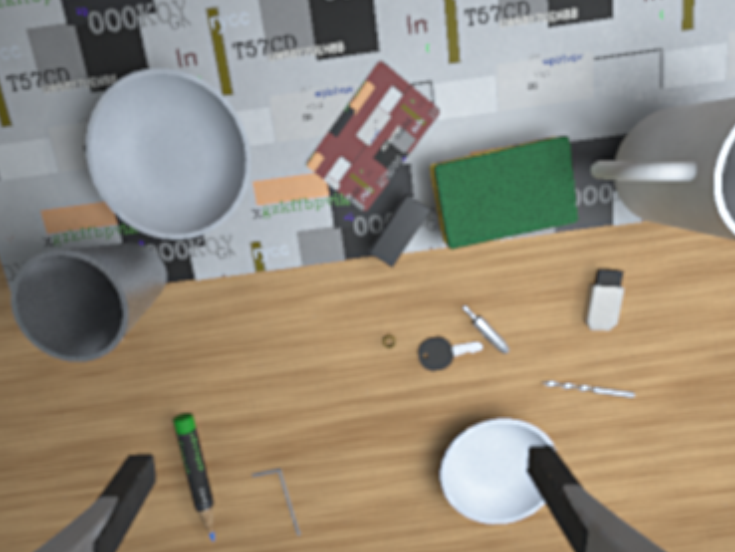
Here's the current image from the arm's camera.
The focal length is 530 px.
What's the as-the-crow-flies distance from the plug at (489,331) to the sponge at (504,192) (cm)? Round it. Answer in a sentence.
Measured point to point, the plug at (489,331) and the sponge at (504,192) are 11 cm apart.
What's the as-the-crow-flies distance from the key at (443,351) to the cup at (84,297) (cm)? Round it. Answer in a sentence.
Measured point to point, the key at (443,351) and the cup at (84,297) are 26 cm apart.
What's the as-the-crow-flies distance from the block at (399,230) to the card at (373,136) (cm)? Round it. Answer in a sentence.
Measured point to point, the block at (399,230) and the card at (373,136) are 7 cm apart.
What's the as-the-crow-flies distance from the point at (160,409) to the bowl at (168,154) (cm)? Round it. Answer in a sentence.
Measured point to point, the point at (160,409) and the bowl at (168,154) are 20 cm apart.
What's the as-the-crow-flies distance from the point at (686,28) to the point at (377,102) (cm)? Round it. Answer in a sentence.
Measured point to point, the point at (686,28) and the point at (377,102) are 21 cm apart.
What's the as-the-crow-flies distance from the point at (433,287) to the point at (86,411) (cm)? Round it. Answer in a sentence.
Measured point to point, the point at (433,287) and the point at (86,411) are 29 cm apart.
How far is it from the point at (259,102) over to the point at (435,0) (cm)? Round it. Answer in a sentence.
The actual distance between the point at (259,102) and the point at (435,0) is close to 13 cm.
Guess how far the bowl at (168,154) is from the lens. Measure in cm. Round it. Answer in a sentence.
In this image, the depth of the bowl at (168,154) is roughly 37 cm.
